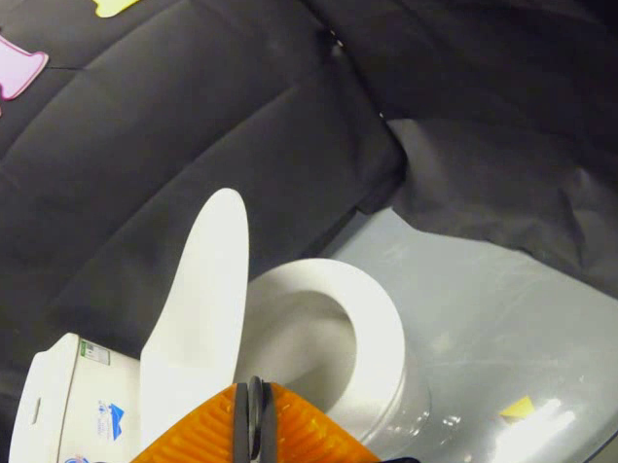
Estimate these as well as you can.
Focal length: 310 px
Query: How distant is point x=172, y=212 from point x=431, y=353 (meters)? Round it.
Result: 0.87
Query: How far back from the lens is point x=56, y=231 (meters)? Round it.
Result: 0.66
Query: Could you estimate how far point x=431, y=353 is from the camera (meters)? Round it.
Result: 0.80
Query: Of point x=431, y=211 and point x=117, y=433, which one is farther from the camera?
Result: point x=431, y=211
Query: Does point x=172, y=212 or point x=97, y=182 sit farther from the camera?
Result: point x=172, y=212
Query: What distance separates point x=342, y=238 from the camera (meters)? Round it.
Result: 1.40
